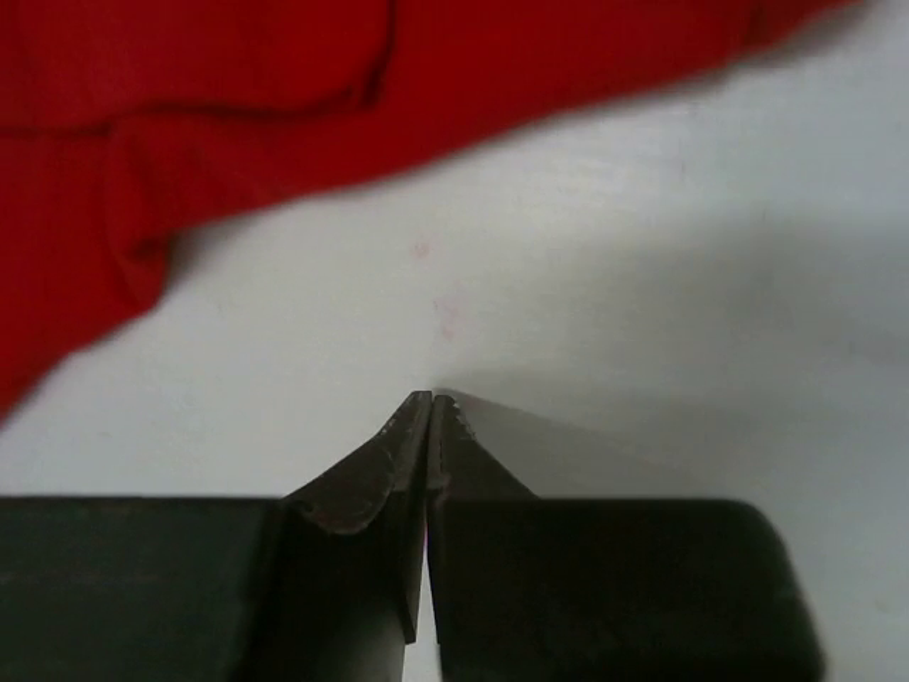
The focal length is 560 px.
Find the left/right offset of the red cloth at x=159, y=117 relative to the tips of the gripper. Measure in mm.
79 to the left
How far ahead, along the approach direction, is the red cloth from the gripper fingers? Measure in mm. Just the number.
70
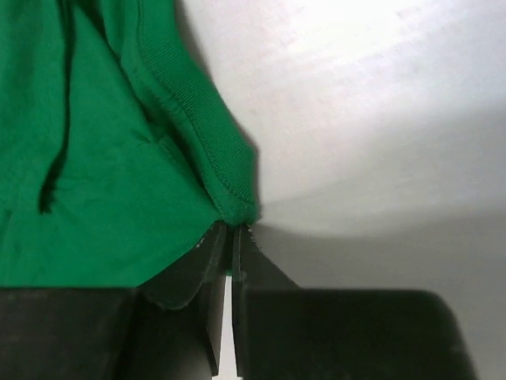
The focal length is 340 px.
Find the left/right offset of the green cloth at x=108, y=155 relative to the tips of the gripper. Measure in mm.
64 to the left
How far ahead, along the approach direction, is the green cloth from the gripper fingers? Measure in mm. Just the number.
45
